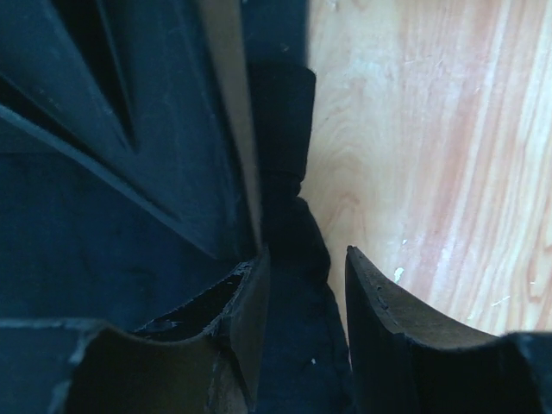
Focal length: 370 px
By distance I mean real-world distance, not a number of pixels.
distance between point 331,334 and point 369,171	0.077 m.
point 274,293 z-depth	0.166 m.
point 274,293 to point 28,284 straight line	0.117 m.
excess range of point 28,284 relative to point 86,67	0.119 m.
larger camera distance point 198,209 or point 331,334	Point 331,334.
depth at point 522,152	0.148 m.
